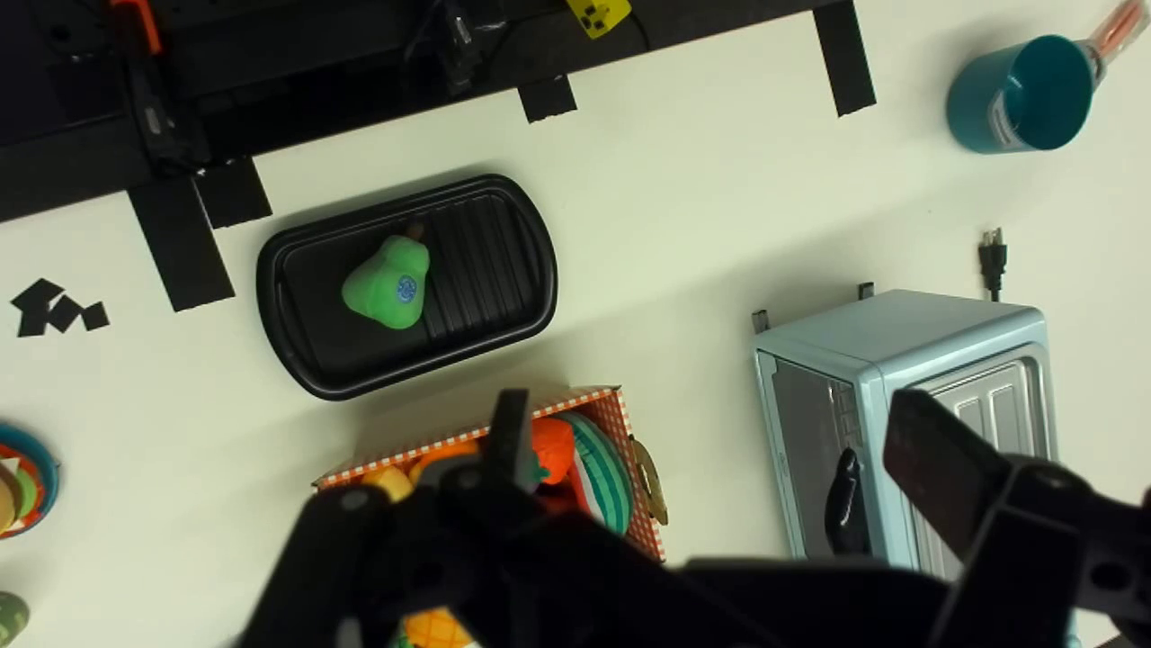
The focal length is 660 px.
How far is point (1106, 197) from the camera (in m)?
0.79
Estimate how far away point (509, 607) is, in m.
0.10
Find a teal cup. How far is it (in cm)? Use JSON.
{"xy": [1021, 94], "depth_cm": 67.7}
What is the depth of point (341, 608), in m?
0.09
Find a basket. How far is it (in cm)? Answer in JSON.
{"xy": [614, 416], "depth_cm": 57.2}
